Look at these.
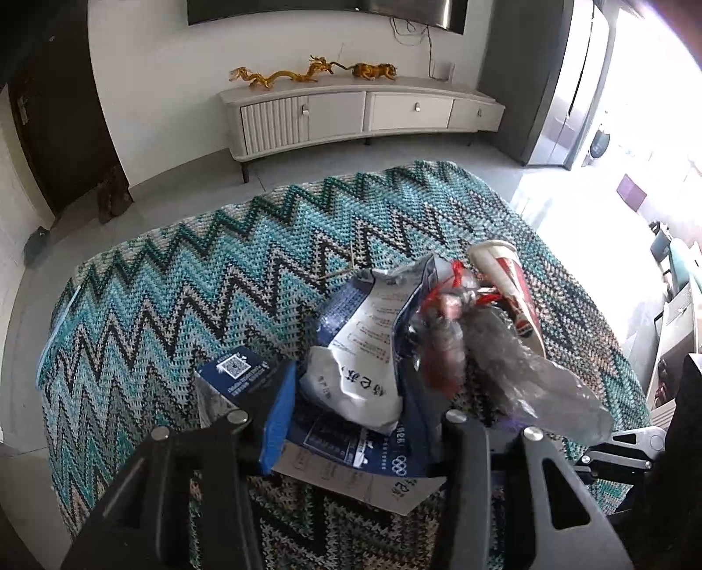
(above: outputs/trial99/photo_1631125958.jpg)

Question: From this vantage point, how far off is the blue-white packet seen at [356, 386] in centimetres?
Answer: 10.5 cm.

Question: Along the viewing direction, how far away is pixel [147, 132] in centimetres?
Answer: 83.4 cm.

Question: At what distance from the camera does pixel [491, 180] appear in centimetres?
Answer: 127.7 cm.

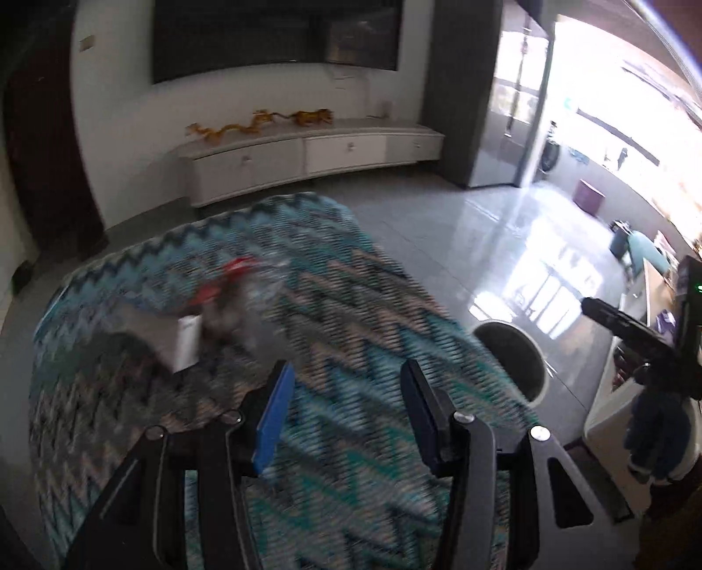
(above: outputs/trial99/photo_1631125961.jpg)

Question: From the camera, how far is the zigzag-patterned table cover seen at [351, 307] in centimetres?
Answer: 31.3 cm.

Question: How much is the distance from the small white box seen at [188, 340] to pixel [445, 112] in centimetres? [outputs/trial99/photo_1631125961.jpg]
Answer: 223.6 cm.

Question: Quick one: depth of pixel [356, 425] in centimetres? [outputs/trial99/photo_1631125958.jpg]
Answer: 10.5 cm.

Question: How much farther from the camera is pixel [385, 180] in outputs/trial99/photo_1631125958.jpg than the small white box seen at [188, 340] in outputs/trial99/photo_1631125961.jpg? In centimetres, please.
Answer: 8.1 cm.

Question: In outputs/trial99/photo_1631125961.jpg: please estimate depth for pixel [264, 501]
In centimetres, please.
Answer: 16.2 cm.

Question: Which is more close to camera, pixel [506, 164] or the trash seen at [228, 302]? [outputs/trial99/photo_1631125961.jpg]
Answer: The trash seen at [228, 302].

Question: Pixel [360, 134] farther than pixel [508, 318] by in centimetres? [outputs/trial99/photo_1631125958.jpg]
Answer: 102.3 cm.

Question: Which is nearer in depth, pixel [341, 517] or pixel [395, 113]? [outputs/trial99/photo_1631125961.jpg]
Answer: Pixel [341, 517].

